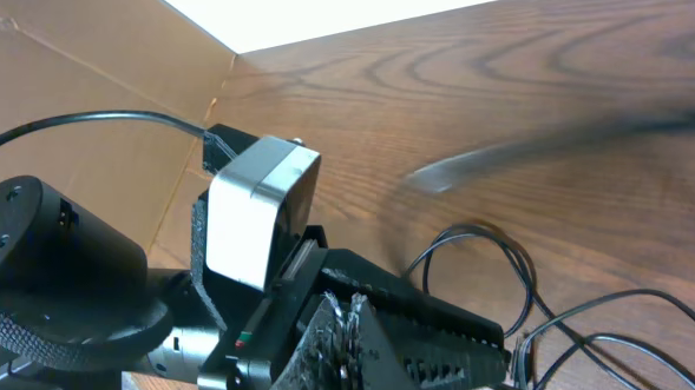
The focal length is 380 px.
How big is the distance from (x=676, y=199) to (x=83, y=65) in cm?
99.3

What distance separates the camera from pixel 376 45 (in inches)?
26.07

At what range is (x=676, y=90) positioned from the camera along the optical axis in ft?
1.20

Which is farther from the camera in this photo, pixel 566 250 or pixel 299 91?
pixel 299 91

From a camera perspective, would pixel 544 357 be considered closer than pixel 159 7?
Yes

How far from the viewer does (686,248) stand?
0.32 meters

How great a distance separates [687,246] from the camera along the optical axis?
12.62 inches

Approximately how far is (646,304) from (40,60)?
1.02 m

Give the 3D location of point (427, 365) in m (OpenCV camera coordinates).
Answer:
(0.031, 0.066, 0.148)

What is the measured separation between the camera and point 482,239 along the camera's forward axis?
42.8 centimetres

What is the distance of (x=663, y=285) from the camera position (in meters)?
0.32

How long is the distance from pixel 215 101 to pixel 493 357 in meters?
0.99

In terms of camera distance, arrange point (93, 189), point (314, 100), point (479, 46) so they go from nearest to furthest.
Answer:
point (479, 46), point (314, 100), point (93, 189)

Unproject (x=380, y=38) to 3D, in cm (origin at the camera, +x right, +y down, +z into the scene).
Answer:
(5.7, -27.1, 66.2)

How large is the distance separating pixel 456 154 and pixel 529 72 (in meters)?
0.13

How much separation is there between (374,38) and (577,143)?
1.310ft

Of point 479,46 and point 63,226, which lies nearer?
point 63,226

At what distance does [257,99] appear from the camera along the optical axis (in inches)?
33.70

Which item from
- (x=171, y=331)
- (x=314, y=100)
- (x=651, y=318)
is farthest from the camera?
(x=314, y=100)

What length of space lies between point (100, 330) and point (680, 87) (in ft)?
1.60

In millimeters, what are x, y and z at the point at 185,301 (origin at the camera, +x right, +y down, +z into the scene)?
(-77, 51, 179)

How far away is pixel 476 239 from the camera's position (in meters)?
0.43

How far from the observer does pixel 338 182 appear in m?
0.60
